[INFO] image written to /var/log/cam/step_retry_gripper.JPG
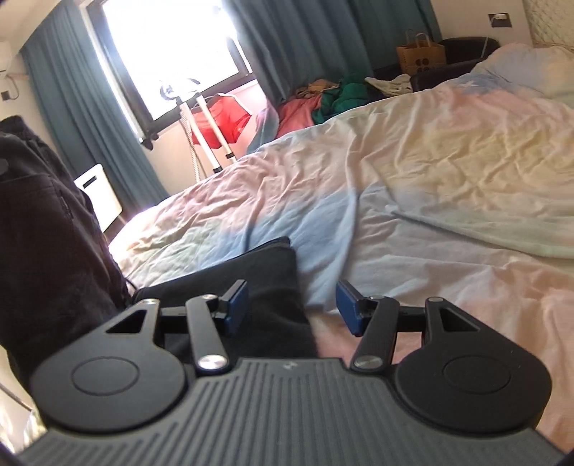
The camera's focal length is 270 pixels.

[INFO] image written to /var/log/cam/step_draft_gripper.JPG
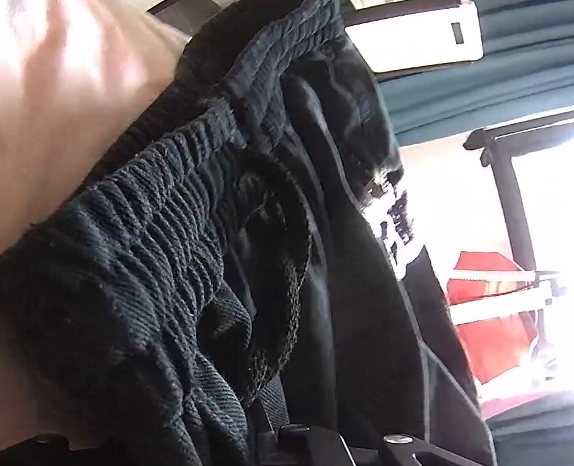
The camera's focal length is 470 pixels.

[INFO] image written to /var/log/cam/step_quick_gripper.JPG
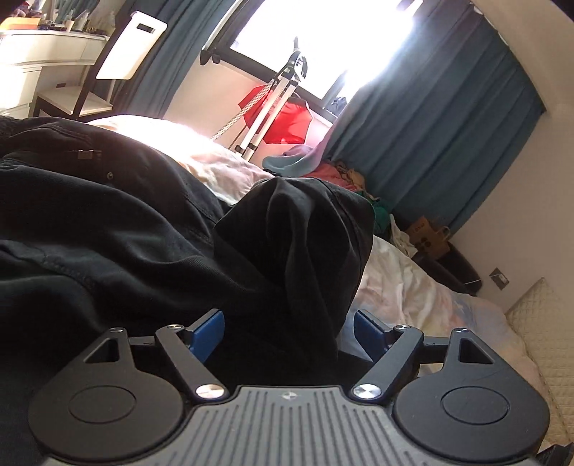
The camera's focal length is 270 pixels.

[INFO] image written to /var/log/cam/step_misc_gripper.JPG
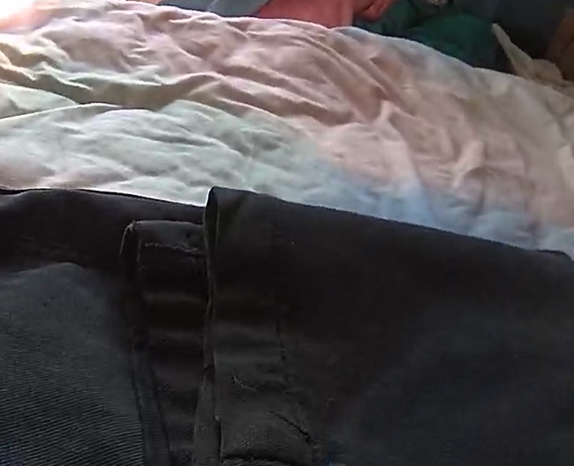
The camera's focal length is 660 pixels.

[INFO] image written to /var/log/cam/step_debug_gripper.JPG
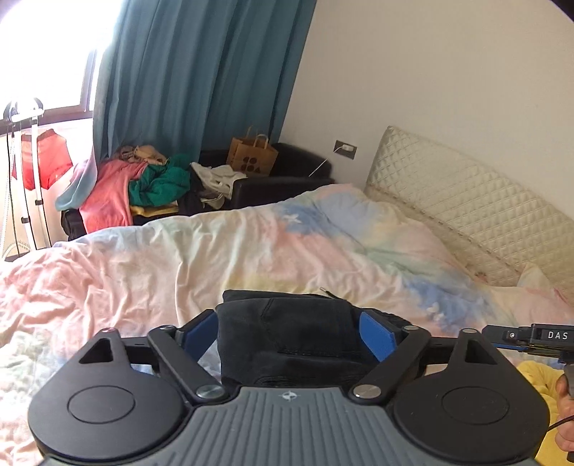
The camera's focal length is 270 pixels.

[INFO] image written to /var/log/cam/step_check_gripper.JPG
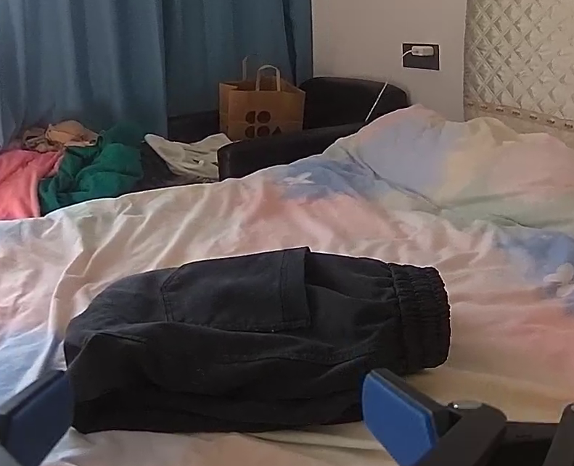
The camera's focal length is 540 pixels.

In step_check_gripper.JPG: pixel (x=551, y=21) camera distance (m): 1.171
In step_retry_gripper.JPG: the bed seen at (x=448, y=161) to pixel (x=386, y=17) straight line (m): 1.697
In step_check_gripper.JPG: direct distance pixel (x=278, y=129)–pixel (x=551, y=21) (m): 1.106
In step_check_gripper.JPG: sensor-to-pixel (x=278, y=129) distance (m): 2.012
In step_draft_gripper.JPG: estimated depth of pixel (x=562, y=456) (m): 1.493
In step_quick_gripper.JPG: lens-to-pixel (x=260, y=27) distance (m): 1.379
